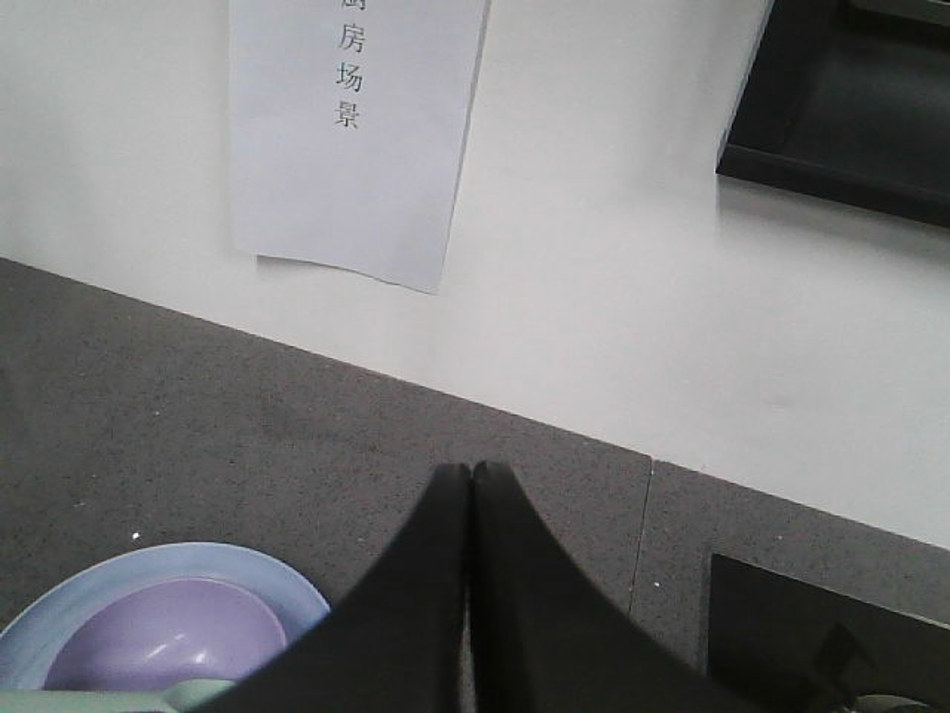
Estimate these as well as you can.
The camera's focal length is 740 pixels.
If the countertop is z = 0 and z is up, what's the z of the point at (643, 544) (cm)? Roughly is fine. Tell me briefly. Its height is 0cm.
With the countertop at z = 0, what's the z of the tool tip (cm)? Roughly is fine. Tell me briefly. I'd estimate 39cm.
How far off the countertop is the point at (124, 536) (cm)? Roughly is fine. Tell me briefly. Its height is 0cm.
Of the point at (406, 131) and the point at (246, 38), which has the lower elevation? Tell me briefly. It's the point at (406, 131).
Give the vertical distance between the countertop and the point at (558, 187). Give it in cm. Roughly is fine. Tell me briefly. It's 25cm up.
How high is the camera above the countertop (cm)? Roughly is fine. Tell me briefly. The camera is at 48cm.
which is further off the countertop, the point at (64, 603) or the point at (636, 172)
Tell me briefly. The point at (636, 172) is higher.
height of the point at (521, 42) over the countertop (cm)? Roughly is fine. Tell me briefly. Its height is 36cm.
